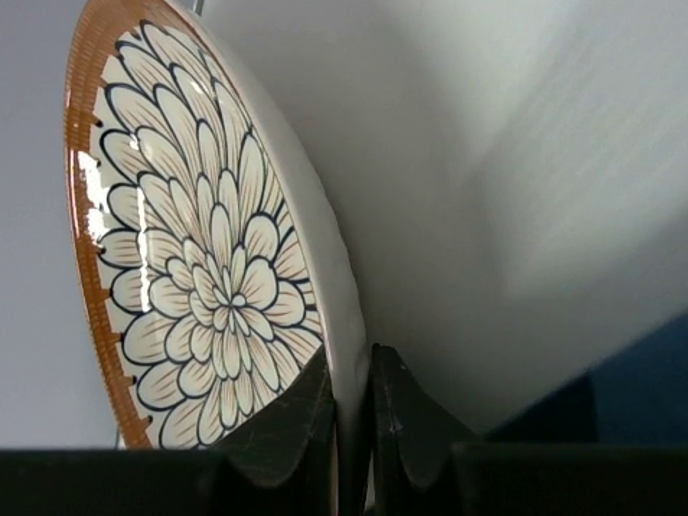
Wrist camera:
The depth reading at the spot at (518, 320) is 11.8 cm.
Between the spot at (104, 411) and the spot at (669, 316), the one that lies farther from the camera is the spot at (104, 411).
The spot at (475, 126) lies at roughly 11.9 cm from the camera.
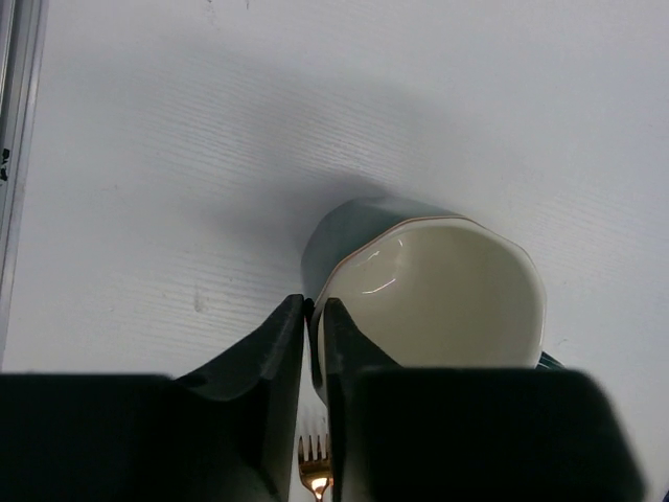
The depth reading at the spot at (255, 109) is 21.3 cm.
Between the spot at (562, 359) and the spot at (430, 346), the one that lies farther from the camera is the spot at (562, 359).
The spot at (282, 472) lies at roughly 8.3 cm from the camera.
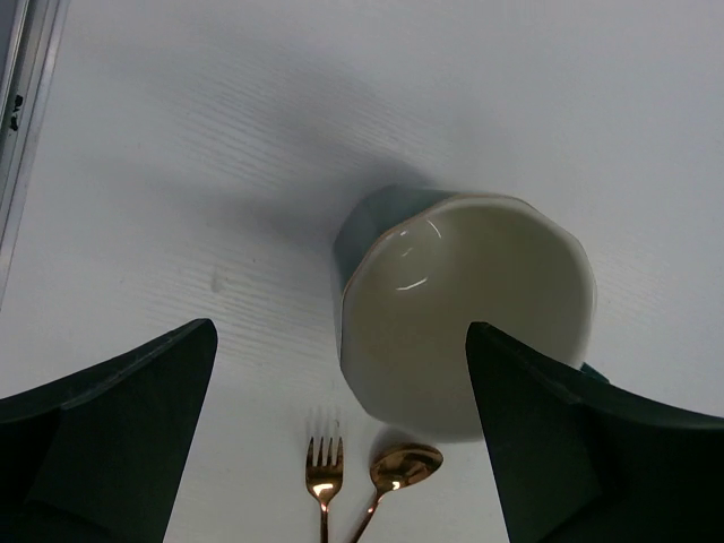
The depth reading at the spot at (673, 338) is 27.9 cm.
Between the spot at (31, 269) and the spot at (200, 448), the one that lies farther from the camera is the spot at (200, 448).
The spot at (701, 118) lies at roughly 23.9 cm from the camera.
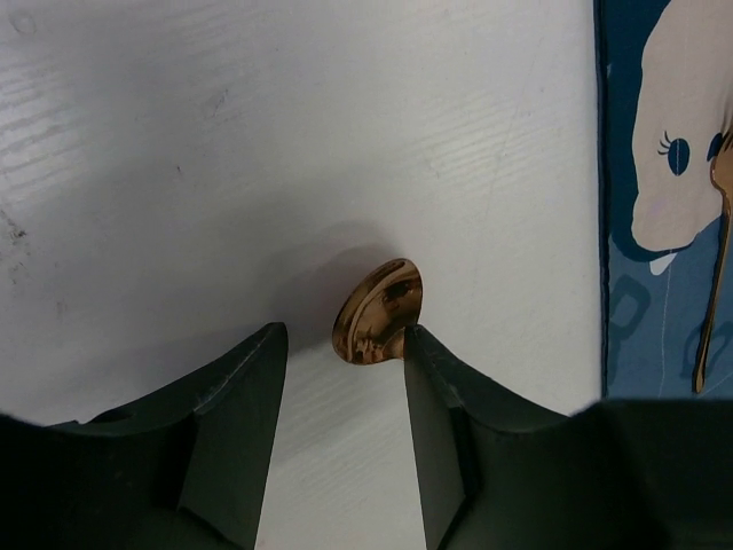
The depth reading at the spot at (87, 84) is 10.5 cm.
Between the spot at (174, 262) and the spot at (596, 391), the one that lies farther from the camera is the spot at (596, 391).
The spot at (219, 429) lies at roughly 8.1 cm from the camera.
